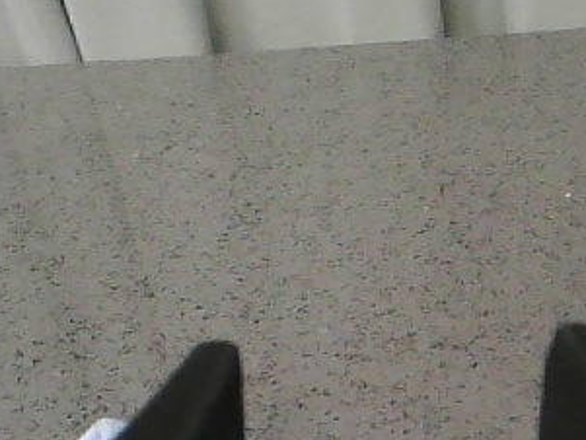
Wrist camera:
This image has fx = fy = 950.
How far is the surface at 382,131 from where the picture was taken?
55.6 centimeters
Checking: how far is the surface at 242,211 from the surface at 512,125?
16.2 centimeters
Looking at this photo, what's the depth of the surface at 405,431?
37.2 centimeters
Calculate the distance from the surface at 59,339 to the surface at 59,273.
5.0 centimeters
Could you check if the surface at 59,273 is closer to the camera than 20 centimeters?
no
